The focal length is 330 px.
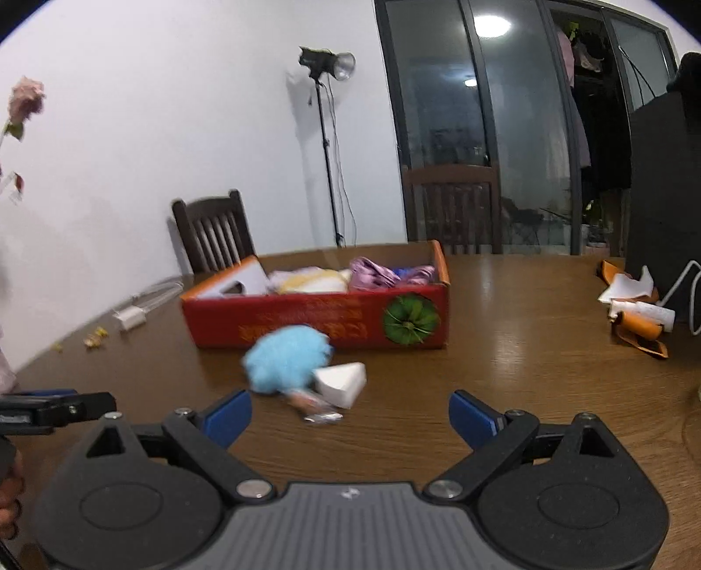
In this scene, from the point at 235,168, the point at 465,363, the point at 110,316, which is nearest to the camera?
the point at 465,363

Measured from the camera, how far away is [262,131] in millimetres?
1401

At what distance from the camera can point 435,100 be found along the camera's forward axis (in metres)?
1.640

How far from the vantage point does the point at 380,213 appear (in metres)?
1.927

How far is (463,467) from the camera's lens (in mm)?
63

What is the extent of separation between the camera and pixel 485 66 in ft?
4.695

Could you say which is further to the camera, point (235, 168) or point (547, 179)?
point (547, 179)

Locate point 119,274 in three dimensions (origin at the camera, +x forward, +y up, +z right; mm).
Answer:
(716, 115, -628)

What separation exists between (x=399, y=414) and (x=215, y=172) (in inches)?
47.37

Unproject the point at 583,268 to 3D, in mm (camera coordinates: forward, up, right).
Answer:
(507, 93, 448)

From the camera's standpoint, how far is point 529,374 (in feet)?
0.864

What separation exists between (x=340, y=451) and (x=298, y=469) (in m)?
0.033

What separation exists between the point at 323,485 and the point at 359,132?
2025mm

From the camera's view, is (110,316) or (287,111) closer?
(110,316)

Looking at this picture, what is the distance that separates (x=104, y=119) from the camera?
1.862ft

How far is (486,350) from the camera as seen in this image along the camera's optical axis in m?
0.313

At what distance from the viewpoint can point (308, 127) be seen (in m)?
1.755

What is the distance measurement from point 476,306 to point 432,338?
0.414 ft

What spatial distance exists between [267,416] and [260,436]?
0.084 ft

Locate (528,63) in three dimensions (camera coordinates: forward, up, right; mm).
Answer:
(1345, 1592, 1111)

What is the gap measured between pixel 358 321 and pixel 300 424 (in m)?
0.125

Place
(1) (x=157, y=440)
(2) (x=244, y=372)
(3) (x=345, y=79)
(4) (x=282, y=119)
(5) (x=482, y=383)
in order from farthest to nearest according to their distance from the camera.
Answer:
(4) (x=282, y=119) → (3) (x=345, y=79) → (2) (x=244, y=372) → (5) (x=482, y=383) → (1) (x=157, y=440)

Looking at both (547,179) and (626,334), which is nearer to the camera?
(626,334)
